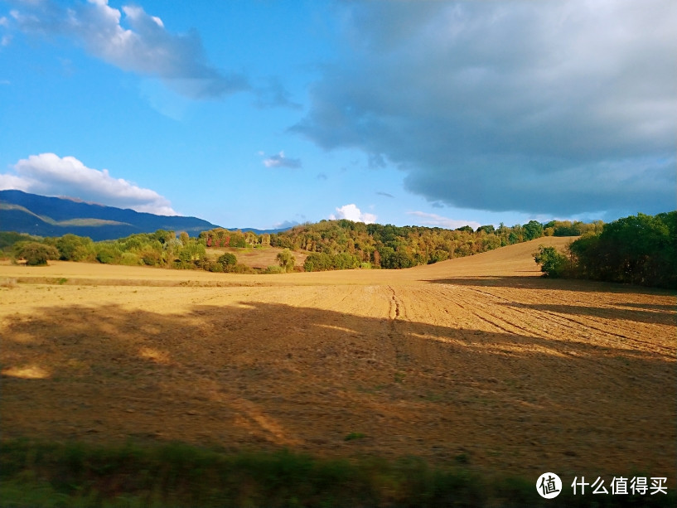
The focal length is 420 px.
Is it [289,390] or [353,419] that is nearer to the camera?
[353,419]

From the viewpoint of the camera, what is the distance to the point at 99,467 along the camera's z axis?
4.51 m

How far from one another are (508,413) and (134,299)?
85.4 feet

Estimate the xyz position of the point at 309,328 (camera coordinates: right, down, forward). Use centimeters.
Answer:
(-120, 310, 1734)

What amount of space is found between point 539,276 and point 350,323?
45.8 meters

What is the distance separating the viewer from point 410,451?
5246 mm

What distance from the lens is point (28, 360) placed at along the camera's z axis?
10.6 m

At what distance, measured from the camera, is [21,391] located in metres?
7.95

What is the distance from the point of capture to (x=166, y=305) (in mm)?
24156

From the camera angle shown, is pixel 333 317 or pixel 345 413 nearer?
pixel 345 413

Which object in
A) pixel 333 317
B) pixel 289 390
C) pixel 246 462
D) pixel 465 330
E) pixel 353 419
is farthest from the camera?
pixel 333 317

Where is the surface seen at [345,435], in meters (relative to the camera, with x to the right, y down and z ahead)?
(0.09, 2.53, 5.82)

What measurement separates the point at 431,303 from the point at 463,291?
11845mm

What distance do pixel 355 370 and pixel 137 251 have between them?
77.2m

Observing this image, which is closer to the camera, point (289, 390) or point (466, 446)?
point (466, 446)

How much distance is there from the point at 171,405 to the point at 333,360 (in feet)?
17.4

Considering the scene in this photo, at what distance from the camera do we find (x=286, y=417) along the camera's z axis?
6.59 m

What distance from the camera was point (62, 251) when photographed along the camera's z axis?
69625 mm

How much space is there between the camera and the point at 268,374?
10.0 m

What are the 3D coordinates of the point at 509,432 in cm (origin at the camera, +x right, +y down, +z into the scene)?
(246, 257, 602)

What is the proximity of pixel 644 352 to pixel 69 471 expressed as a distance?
14.8m

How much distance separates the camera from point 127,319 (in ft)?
60.6

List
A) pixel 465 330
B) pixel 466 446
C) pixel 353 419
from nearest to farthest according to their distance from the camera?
pixel 466 446 < pixel 353 419 < pixel 465 330
